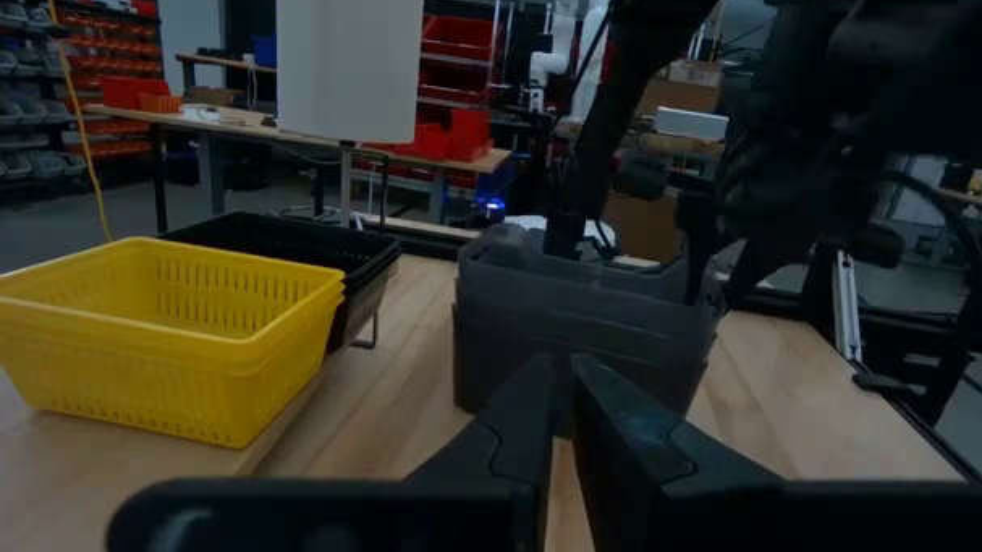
If I'm looking through this camera, how far away is the yellow basket at [164, 334]?
9.8 inches.

So how far away from us is the black basket at [253, 240] in this picture?
18.0 inches.

Is the black basket at [253, 240] right of the gripper or left of it?
Left.

Does the yellow basket at [164, 334] lie on the left-hand or right-hand side of the gripper?
Left.

